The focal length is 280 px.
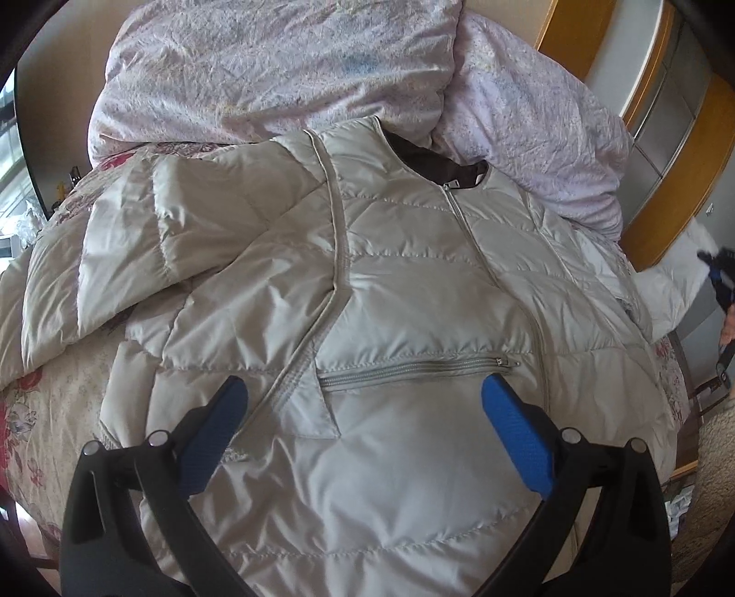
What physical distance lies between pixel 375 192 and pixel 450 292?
0.516ft

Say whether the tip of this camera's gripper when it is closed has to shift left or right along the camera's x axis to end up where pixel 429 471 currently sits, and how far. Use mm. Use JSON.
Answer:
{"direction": "right", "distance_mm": 30}

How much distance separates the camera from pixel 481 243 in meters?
0.29

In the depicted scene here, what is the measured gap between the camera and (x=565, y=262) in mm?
304

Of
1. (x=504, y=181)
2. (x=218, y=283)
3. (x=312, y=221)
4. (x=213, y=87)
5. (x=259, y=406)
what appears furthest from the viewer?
(x=504, y=181)

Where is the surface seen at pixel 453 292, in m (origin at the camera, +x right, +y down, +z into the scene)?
(0.058, -0.005, 0.183)

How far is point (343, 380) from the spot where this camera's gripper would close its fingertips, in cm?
2.0

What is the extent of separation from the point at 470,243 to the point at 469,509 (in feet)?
0.81

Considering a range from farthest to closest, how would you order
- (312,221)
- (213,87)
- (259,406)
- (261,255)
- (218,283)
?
(213,87) > (312,221) > (261,255) > (218,283) > (259,406)

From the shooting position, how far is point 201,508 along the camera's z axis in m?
0.09

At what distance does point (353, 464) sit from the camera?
119 millimetres

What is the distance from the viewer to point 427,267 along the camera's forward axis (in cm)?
20.7

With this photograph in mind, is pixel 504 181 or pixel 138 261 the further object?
pixel 504 181

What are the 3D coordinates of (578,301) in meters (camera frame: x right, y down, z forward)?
(0.224, 0.001, 0.236)

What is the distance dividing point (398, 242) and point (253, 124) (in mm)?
286

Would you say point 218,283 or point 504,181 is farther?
point 504,181

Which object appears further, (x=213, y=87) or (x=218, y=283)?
(x=213, y=87)

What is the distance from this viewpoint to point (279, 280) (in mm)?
176

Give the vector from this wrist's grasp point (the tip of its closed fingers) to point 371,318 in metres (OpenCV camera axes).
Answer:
(0.004, -0.024, 0.028)

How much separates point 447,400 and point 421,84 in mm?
416

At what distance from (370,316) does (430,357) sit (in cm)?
4.1

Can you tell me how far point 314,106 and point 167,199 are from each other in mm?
252

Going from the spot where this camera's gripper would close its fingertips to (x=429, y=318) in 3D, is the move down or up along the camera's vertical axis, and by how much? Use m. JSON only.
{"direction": "up", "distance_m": 0.024}

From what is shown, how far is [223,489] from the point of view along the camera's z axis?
10.1cm

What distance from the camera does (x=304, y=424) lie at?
0.13m

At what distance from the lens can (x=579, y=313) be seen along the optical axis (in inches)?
8.75

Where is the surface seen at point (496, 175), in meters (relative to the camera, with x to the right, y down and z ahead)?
(0.209, -0.198, 0.384)
